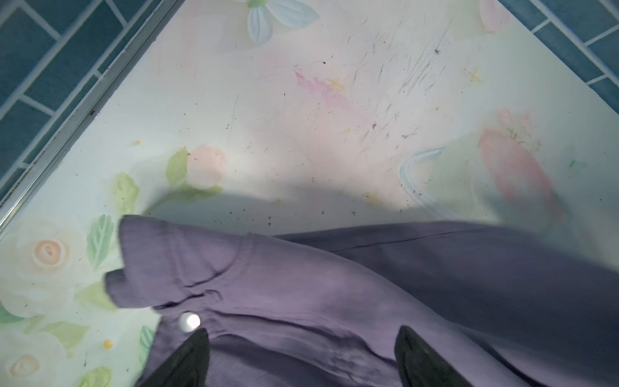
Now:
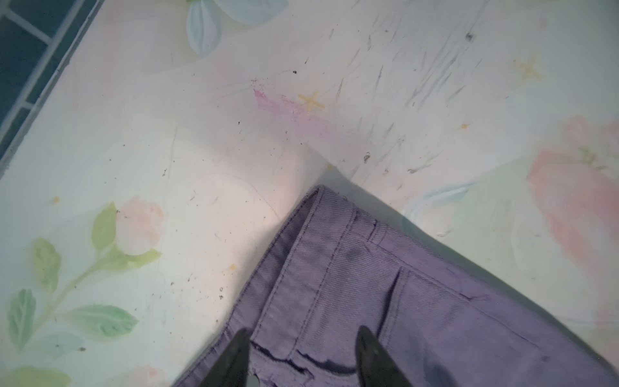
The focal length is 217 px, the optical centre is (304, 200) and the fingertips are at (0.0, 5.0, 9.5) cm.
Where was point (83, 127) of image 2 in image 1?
[163, 88]
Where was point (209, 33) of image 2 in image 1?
[264, 30]
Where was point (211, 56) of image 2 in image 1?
[264, 46]
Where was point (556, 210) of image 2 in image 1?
[497, 168]
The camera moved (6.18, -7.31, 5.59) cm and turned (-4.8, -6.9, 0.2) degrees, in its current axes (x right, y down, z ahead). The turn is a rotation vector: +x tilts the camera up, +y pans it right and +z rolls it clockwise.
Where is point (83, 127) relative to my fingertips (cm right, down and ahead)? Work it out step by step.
Match in image 1: (163, 88)
Lens distortion: small
With the camera's turn undone = (163, 88) rotated by (4.8, 6.9, -0.2) degrees = (192, 73)
Shift in x = 192 - 83 = 109 px
Pixels from centre = 192 - 304 = -112 px
Depth = (focal length * move right - pixels from centre * move ahead) / shift = (217 * 6.18 - (-112) * 5.59) / 109 = (1341.06 - (-626.08)) / 109 = 1967.14 / 109 = 18.0 cm
Right of the camera ≈ -18.4 cm
Down from the camera ≈ -5.8 cm
Offset = (right, down, depth) - fingertips = (-18.4, -5.8, 18.0) - (0.0, 5.0, 9.5) = (-18.4, -10.8, 8.5) cm
Is that point where the fingertips would close? no
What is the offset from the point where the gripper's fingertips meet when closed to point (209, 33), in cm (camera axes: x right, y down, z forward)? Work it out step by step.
Match in image 1: (264, 30)
Lens distortion: small
With the camera's turn undone = (264, 30) rotated by (4.8, 6.9, -0.2) degrees = (288, 2)
Shift in x = 288 - 209 = 79 px
Pixels from centre = 288 - 304 = -16 px
Depth = (focal length * move right - pixels from centre * move ahead) / shift = (217 * 6.18 - (-16) * 5.59) / 79 = (1341.06 - (-89.44)) / 79 = 1430.5 / 79 = 18.1 cm
Right of the camera ≈ -7.9 cm
Down from the camera ≈ -13.1 cm
Offset = (right, down, depth) - fingertips = (-7.9, -13.1, 18.1) - (0.0, 5.0, 9.5) = (-7.9, -18.1, 8.6) cm
Is that point where the fingertips would close? no
